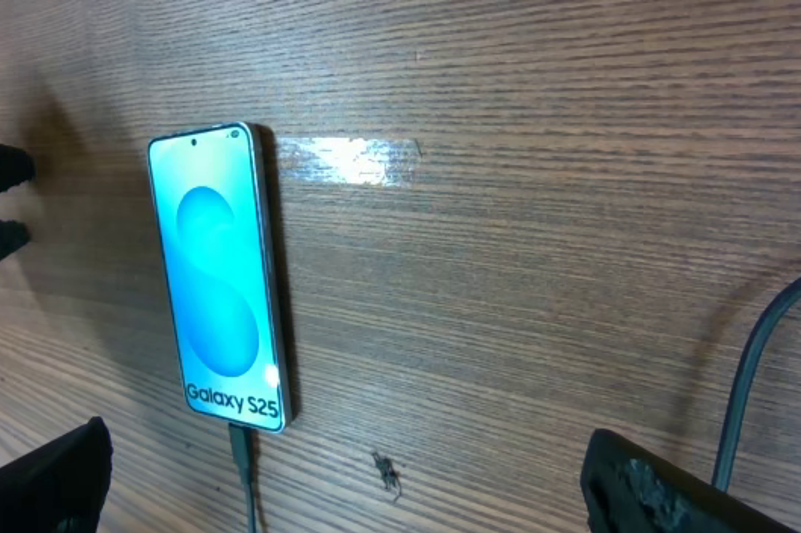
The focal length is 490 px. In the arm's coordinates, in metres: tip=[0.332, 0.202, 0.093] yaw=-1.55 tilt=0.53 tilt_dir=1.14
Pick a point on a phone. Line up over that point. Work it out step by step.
Phone: at (206, 159)
Going straight down, the gripper lands at: (478, 314)
Error right in the picture ≈ -0.125 m
Error up in the picture ≈ 0.058 m
Picture right, in the arm's axes = (cos(yaw), sin(yaw)) = (cos(-1.55), sin(-1.55)) = (0.021, -1.000)
Picture up, in the arm's axes = (-sin(yaw), cos(yaw)) = (1.000, 0.021)
Move = error right × picture right + error up × picture up = -0.125 × (0.021, -1.000) + 0.058 × (1.000, 0.021) = (0.055, 0.126) m
Target = tip + move = (0.332, 0.202) + (0.055, 0.126) = (0.387, 0.328) m
Length of the move = √(0.055² + 0.126²) = 0.137 m
Lined up to begin with (within 0.02 m)? 0.137 ≥ 0.02, so no
